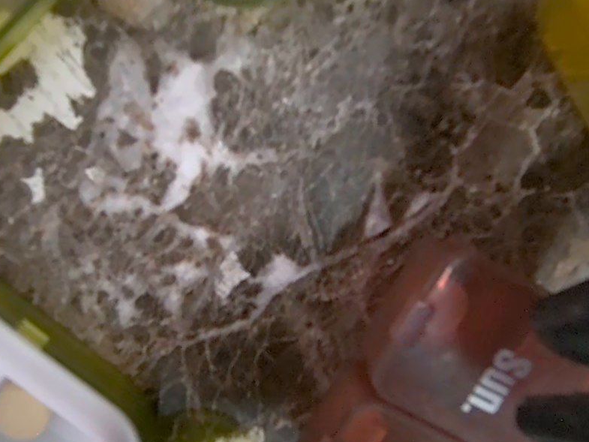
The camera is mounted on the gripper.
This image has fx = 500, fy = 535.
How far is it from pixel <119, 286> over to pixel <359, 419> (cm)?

5.3

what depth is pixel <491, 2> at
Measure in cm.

9.6

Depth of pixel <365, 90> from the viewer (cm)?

9.7

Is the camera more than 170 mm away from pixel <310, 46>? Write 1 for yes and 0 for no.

0

